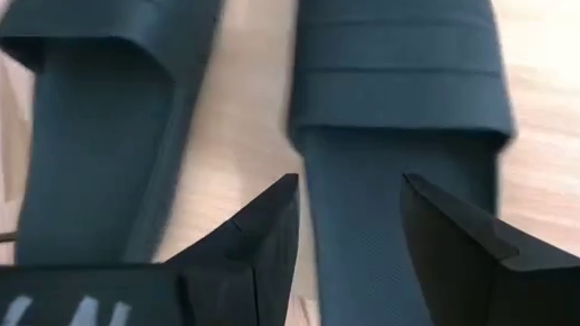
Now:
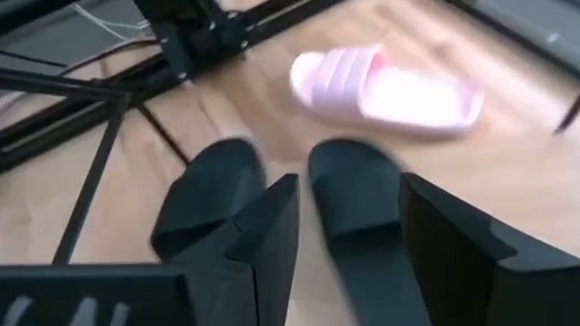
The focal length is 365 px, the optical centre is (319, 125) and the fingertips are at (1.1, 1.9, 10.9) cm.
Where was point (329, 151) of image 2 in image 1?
out of view
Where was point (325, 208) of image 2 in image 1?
[304, 58]
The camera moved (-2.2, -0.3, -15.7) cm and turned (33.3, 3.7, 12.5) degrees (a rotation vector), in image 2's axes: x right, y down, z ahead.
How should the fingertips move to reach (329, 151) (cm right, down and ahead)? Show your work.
Match in image 1: out of view, so can't triangulate
Estimated depth ≈ 34.6 cm
Right of the camera = (x − centre x) × depth / focal length = (329 − 319) × 34.6 / 365 = 0.9 cm
Down from the camera = (y − centre y) × depth / focal length = (151 − 125) × 34.6 / 365 = 2.5 cm
From the fingertips = (right, down, depth) − fingertips = (0.9, 2.5, 34.6) − (1.1, 1.9, 10.9) = (-0.2, 0.6, 23.7) cm
Between the fingers? no
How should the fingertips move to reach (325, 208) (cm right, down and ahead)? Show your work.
Match in image 1: (304, 58)
Lens distortion: small
Corrected for the turn = (304, 58) rotated by (-33.3, -3.7, -12.5) degrees = (288, 286)
Shift in y = 286 − 208 = 78 px
Pixels from centre = 286 − 125 = 161 px
Depth = (focal length × move down − pixels from centre × move ahead) / shift = (365 × (-0.3) − 161 × (-15.7)) / 78 = (-109.5 − (-2527.7)) / 78 = 2418.2 / 78 = 31.0 cm
Right of the camera = (x − centre x) × depth / focal length = (325 − 319) × 31.0 / 365 = 0.5 cm
Down from the camera = (y − centre y) × depth / focal length = (208 − 125) × 31.0 / 365 = 7.0 cm
From the fingertips = (right, down, depth) − fingertips = (0.5, 7.0, 31.0) − (1.1, 1.9, 10.9) = (-0.6, 5.1, 20.1) cm
Between the fingers? no
